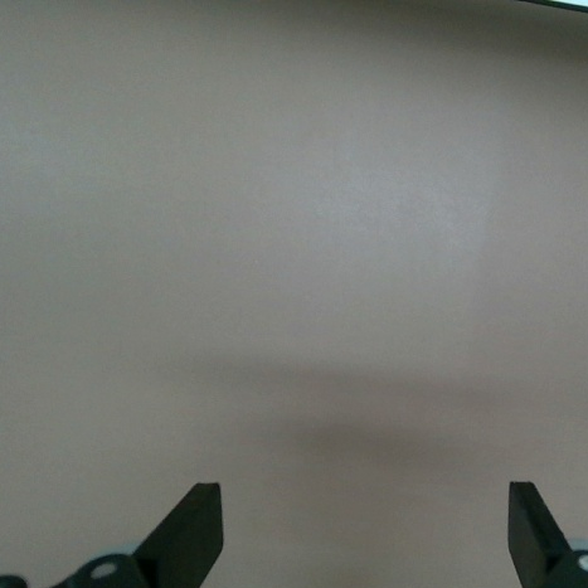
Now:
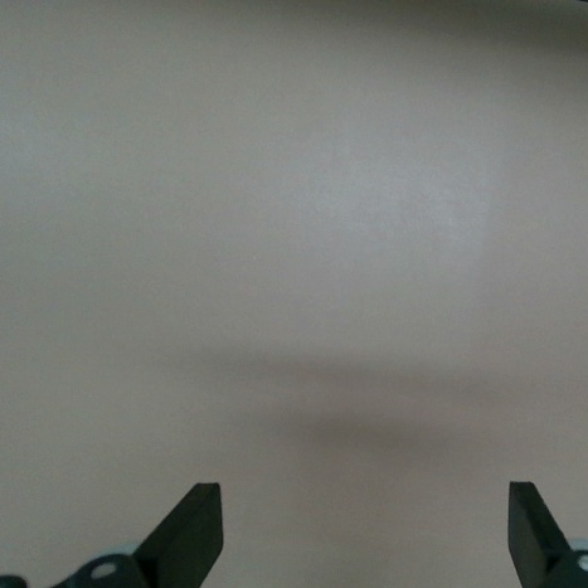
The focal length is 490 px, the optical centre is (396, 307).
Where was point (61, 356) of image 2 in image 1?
[62, 361]
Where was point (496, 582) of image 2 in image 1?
[497, 584]
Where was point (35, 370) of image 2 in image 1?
[37, 375]
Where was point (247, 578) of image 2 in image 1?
[247, 582]
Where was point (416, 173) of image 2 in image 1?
[415, 178]
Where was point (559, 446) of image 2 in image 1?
[558, 448]
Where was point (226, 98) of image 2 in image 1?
[227, 105]
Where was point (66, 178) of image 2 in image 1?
[69, 183]
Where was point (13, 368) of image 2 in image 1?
[14, 372]
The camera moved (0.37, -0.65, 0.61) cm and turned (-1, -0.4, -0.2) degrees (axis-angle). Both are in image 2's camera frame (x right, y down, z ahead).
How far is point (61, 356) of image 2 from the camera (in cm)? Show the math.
In image 1: (62, 361)
Lens distortion: small
Corrected for the turn = (62, 361) rotated by (1, 0.4, 0.2) degrees = (67, 351)
Shift in x = 67 - 61 = 6 px, too small to triangulate
Depth ≈ 58.9 cm
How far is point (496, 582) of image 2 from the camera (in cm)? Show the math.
In image 1: (497, 584)
Lens distortion: small
Corrected for the turn = (497, 584) rotated by (1, 0.4, 0.2) degrees = (499, 574)
Shift in y = 574 - 582 = -8 px, too small to triangulate
Depth ≈ 63.1 cm
